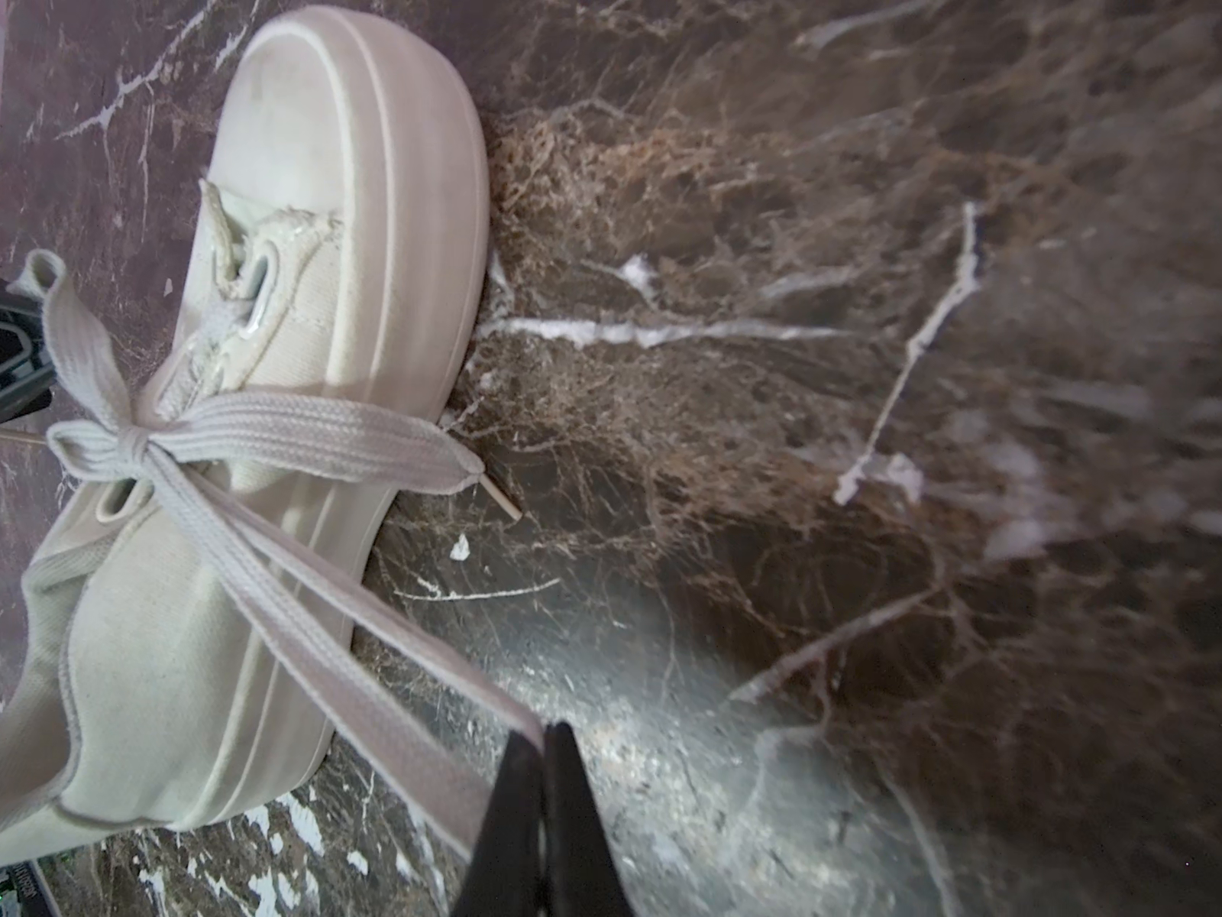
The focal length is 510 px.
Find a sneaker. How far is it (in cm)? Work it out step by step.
Position in the image: (195, 679)
Edges: (217, 131), (241, 810)
Size in the image = √((241 − 217)² + (810 − 131)²) = 679 px
True size ≈ 19.9 cm
Depth = focal length × true size / size in the image = 510 × 19.9 / 679 = 14.9 cm
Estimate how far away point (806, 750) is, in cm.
10.8
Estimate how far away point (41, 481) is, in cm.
38.4
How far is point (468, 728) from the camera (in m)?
0.157
